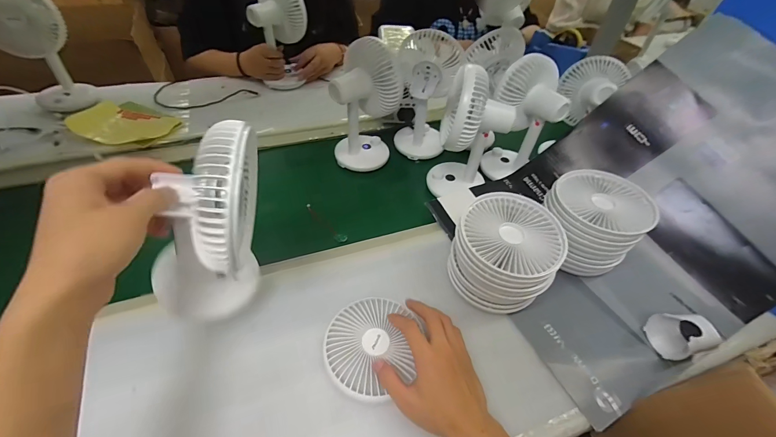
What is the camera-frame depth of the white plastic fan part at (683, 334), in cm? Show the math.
Edge pixels: (645, 336), (721, 336)
Physical span parallel to the image plane ≈ 9.9 cm
Span in pixels = 721 − 645 = 76 px
Focal length ≈ 330 px
Depth = focal length × physical span / span in pixels = 330 × 9.9 / 76 = 43.0 cm
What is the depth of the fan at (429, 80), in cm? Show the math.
Edge pixels: (435, 30), (408, 158)
Physical span parallel to the image plane ≈ 25.9 cm
Span in pixels = √((435 − 408)² + (158 − 30)²) = 131 px
Depth = focal length × physical span / span in pixels = 330 × 25.9 / 131 = 65.2 cm
